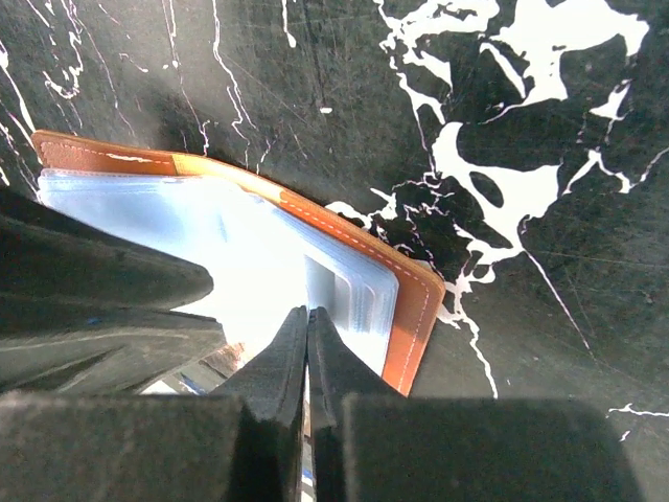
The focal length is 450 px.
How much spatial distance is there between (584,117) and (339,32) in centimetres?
5.1

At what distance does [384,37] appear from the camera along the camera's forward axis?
0.302ft

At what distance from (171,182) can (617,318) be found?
13.6 cm

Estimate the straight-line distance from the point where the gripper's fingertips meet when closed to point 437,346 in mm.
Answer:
44

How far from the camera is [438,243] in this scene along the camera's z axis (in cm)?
12.0

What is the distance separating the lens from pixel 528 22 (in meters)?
0.077

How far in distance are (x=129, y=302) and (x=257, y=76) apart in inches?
3.40

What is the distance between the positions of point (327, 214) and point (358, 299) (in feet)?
0.088

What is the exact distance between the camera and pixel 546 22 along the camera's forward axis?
0.246ft

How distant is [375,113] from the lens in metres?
0.105

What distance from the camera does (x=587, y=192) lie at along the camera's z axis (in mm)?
89

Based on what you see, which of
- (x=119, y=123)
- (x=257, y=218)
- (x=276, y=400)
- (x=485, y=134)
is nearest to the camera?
(x=276, y=400)

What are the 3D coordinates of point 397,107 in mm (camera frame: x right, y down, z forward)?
(14, -32, 101)

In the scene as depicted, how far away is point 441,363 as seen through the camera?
0.508ft

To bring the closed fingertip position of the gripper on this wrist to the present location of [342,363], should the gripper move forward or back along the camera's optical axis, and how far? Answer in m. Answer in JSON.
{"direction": "back", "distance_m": 0.055}

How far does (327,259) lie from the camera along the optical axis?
0.134 metres

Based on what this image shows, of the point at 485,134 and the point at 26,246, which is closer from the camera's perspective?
the point at 485,134

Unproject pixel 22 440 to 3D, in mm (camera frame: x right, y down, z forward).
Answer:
(-22, 13, 30)

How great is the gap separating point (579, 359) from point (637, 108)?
68mm

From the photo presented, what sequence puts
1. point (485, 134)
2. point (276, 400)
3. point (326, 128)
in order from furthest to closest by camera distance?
1. point (326, 128)
2. point (485, 134)
3. point (276, 400)

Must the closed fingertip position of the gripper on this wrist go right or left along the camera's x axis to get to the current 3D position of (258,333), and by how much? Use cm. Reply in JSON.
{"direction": "left", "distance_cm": 2.3}

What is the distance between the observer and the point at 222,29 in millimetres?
115

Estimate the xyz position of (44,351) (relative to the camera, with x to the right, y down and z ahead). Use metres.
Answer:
(-0.079, 0.028, 0.119)

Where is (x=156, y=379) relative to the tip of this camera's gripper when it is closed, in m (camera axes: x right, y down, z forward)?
(-0.053, 0.024, 0.004)

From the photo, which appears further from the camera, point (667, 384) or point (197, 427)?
point (667, 384)

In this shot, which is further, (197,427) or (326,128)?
(326,128)

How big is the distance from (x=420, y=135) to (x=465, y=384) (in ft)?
0.301
